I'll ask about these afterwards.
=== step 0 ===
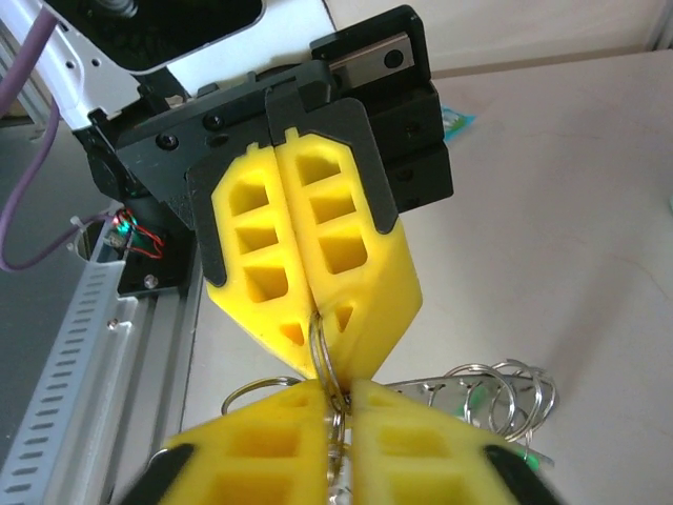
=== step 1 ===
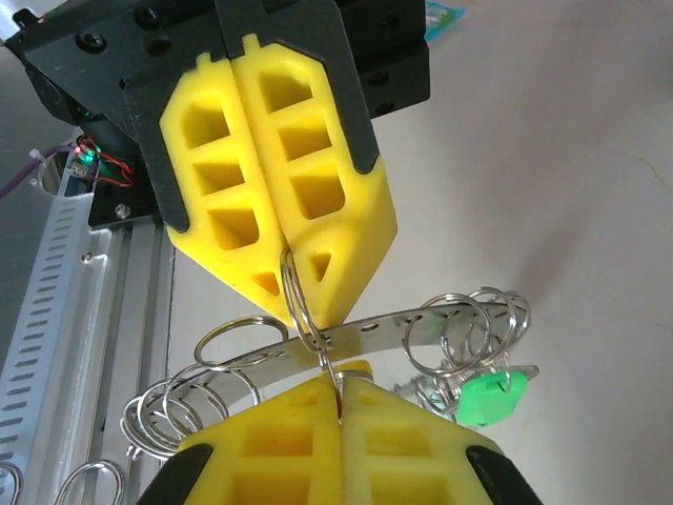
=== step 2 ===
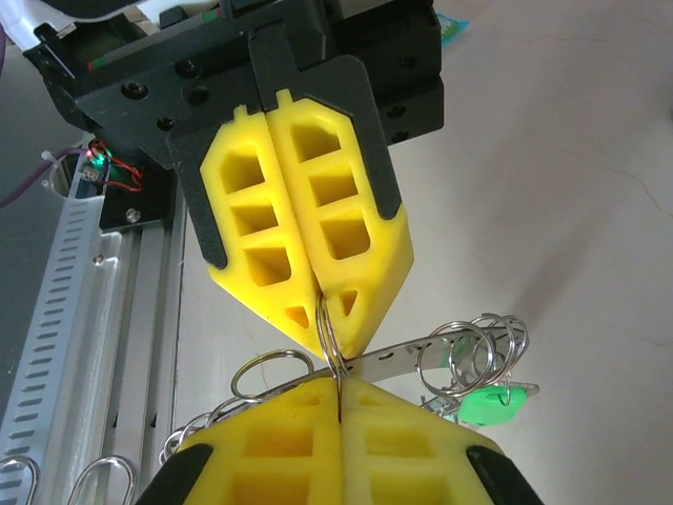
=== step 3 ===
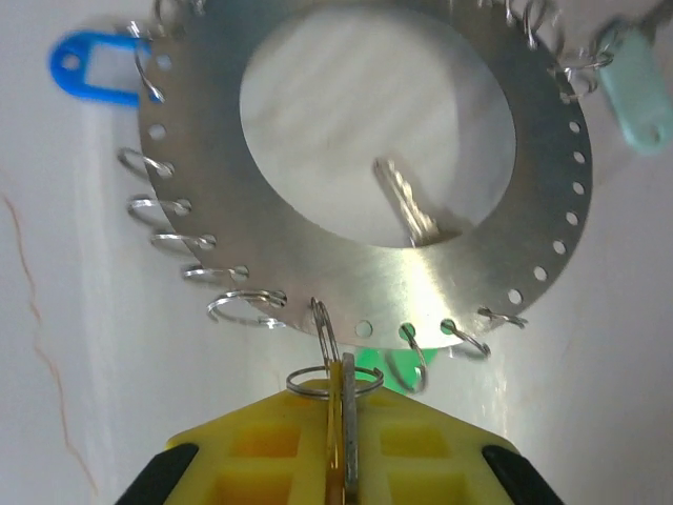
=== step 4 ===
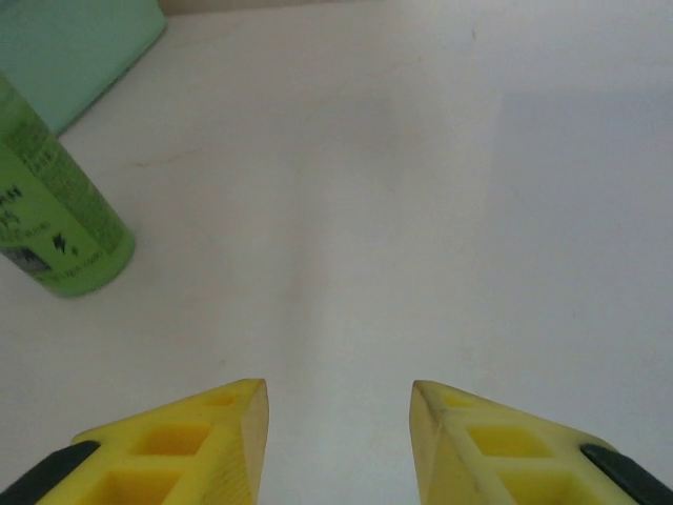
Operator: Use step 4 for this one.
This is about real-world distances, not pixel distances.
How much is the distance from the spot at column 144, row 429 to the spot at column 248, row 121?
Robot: 24.1 centimetres
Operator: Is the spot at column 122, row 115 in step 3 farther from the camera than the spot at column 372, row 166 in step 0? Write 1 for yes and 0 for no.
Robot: 1
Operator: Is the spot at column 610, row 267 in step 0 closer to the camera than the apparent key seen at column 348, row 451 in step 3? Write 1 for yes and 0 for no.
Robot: 0
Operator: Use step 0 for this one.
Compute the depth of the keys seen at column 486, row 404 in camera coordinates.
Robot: 28.7 centimetres
